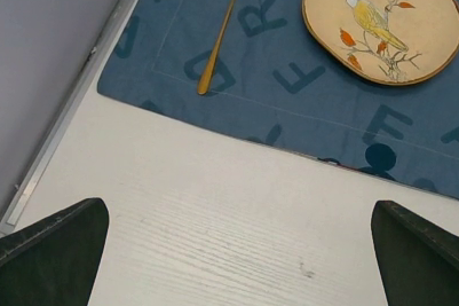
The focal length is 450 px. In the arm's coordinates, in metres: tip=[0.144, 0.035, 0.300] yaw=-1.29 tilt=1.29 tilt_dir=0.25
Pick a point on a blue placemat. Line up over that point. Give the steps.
Blue placemat: pixel (437, 135)
Going straight down, the gripper lands at: (218, 297)
Gap right in the picture: about 0.242 m
Gap up in the picture: about 0.178 m
Picture right, in the arm's axes = (cos(yaw), sin(yaw)) = (cos(-1.29), sin(-1.29)) = (0.277, -0.961)
Picture up, in the arm's axes = (-sin(yaw), cos(yaw)) = (0.961, 0.277)
Move = gap right * picture right + gap up * picture up = 0.242 * (0.277, -0.961) + 0.178 * (0.961, 0.277) = (0.238, -0.183) m
New position = tip + move = (0.144, 0.035) + (0.238, -0.183) = (0.382, -0.148) m
Distance to move = sqrt(0.238^2 + (-0.183)^2) = 0.300 m
Lined up before moving (within 0.02 m)? 0.300 >= 0.02, so no
